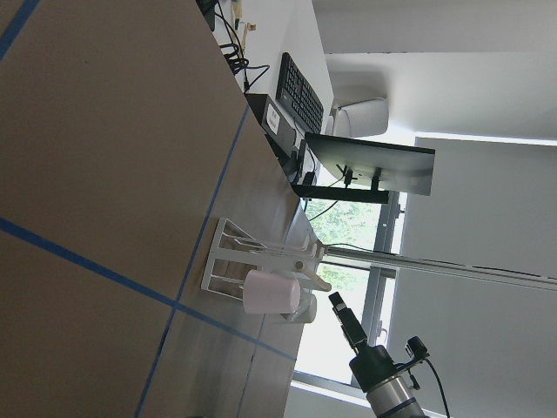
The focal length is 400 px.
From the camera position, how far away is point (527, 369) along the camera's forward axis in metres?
2.205

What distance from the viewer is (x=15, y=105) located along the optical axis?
360 mm

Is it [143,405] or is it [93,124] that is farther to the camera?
[143,405]

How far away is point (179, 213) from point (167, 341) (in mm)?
199

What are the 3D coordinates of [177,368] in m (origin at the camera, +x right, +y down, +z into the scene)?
(-0.165, 0.257, 0.660)

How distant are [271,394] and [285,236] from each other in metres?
0.453

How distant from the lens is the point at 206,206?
0.687 meters

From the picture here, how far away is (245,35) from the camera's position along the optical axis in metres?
0.948

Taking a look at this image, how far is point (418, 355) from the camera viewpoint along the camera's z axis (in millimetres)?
731

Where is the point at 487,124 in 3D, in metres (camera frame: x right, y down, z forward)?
(1.316, -0.549, 2.548)

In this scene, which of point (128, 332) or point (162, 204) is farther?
point (162, 204)

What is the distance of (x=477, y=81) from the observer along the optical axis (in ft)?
7.311

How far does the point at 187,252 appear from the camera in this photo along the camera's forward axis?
0.649 m

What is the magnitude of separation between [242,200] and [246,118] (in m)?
0.161

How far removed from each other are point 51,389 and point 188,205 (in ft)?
0.993

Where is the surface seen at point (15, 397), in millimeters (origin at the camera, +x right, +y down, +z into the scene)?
(-259, 183, 394)

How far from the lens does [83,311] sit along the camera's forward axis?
1.515 ft

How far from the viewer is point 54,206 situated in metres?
0.410

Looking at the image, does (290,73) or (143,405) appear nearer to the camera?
(143,405)

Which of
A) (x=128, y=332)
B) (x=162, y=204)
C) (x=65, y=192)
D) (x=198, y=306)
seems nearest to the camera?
(x=65, y=192)

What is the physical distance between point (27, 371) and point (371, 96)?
96.71 inches

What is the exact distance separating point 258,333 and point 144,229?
1.745ft

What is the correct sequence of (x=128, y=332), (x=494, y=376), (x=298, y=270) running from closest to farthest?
1. (x=128, y=332)
2. (x=298, y=270)
3. (x=494, y=376)
